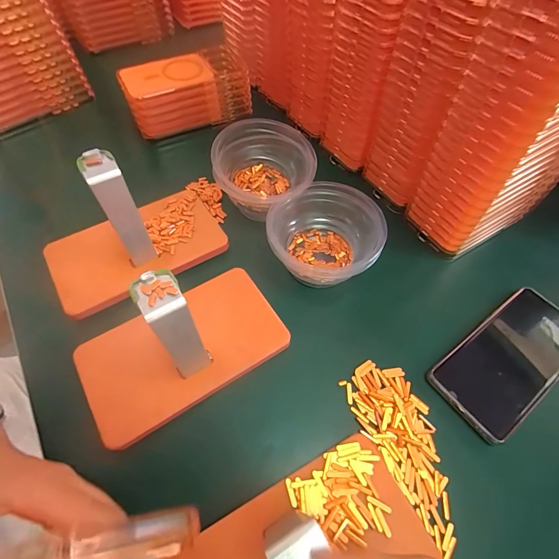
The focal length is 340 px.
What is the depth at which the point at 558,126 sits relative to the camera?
9.79 inches

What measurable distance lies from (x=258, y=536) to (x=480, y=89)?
1.189 ft

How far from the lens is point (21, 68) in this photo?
0.434 metres

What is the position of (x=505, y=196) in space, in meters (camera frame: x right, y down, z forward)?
(0.204, -0.075, 0.307)

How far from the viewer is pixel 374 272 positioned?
0.443 meters

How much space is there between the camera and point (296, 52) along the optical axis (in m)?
0.411

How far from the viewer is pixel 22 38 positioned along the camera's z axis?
418 millimetres

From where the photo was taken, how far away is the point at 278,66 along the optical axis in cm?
45.8

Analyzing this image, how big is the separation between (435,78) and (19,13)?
0.476 metres

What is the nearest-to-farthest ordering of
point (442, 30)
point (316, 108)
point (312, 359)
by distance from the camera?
point (442, 30) < point (316, 108) < point (312, 359)

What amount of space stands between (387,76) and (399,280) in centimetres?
22.6

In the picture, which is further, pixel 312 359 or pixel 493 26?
pixel 312 359

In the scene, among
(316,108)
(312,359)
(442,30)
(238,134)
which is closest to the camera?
(442,30)

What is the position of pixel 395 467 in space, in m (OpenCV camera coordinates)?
(0.092, 0.149, 0.270)

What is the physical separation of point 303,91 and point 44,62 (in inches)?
13.41

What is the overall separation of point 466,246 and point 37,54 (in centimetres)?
57.1

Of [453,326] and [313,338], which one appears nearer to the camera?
[453,326]

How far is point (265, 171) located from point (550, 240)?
1.108ft

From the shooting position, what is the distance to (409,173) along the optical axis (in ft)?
1.211

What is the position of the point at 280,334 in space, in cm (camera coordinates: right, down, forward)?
(0.1, 5.0, 30.9)

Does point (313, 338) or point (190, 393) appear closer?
point (190, 393)

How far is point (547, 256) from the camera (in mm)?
375

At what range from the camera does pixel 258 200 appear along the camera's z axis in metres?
0.345
